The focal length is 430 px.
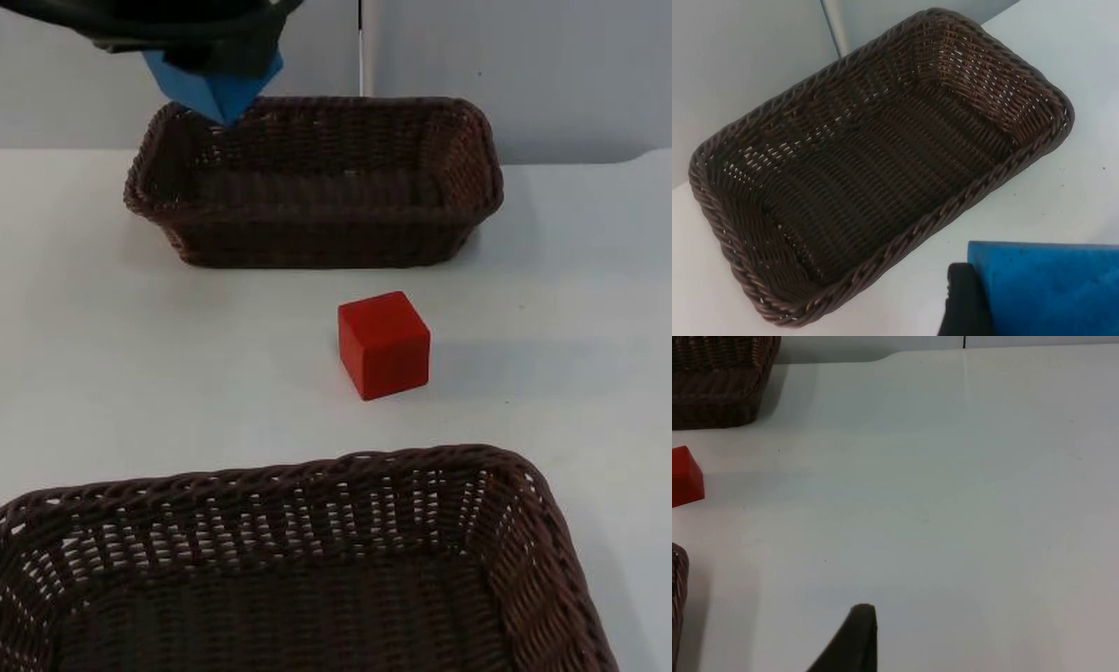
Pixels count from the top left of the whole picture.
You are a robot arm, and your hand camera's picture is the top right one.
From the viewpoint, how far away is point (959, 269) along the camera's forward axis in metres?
0.11

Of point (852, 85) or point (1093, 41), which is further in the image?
point (1093, 41)

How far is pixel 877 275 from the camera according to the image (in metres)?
0.30

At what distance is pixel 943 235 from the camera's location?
38.3cm

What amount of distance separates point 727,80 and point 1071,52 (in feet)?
1.15

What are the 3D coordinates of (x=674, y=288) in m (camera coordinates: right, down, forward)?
(-0.202, 0.101, 0.390)

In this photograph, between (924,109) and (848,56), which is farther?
(924,109)

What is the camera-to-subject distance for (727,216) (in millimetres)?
339

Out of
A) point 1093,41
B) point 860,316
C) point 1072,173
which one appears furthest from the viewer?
point 1093,41

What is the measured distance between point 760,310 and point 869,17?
0.29 m

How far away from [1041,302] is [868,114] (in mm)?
361

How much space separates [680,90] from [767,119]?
2.87 inches

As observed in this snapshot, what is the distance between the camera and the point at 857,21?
428 millimetres

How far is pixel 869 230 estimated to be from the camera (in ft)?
1.24

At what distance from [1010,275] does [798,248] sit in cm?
30.5

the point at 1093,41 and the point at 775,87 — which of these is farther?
the point at 1093,41

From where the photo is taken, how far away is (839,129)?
42.9 cm

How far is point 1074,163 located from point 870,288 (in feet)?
0.72

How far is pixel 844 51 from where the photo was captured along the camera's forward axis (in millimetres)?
441

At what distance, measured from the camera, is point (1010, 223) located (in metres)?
0.38

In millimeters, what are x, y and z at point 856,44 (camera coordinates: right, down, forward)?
(-44, -137, 446)

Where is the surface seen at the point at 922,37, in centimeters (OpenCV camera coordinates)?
(2.4, -13.7, 42.4)

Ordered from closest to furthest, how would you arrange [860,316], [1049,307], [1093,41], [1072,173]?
[1049,307]
[860,316]
[1072,173]
[1093,41]
